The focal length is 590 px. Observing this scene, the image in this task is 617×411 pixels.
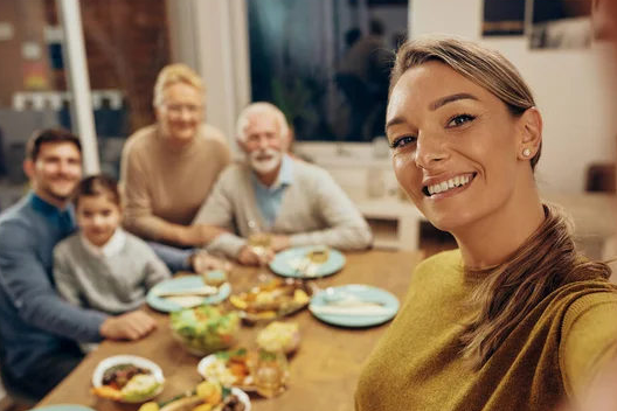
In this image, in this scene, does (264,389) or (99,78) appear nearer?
(264,389)

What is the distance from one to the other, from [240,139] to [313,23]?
1.86m

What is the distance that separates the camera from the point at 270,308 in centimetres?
172

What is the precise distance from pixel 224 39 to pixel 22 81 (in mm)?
1472

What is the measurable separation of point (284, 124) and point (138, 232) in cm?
88

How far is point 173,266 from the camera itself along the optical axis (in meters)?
2.34

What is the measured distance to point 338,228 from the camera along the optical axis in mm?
2375

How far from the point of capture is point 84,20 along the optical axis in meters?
3.28

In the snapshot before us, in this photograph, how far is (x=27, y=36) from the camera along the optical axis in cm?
395

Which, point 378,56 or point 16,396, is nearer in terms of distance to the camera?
point 16,396

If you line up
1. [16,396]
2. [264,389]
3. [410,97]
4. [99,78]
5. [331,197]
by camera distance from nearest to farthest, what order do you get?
[410,97] < [264,389] < [16,396] < [331,197] < [99,78]

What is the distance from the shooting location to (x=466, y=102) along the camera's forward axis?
30.4 inches

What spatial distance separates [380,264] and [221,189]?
34.3 inches

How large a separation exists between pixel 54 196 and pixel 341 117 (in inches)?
99.3

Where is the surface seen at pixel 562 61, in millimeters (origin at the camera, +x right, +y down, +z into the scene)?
(1385, -786, 3217)

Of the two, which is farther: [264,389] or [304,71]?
[304,71]

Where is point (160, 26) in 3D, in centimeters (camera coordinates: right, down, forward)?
(-104, -126, 411)

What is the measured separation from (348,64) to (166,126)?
1728 mm

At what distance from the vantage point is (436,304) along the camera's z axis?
3.22ft

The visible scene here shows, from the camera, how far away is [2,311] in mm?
1924

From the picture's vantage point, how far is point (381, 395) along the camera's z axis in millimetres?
968

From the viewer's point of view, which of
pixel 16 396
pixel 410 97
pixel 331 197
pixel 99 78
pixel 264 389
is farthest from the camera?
pixel 99 78

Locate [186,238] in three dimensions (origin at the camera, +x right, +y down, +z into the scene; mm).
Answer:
(-554, 151, 2649)
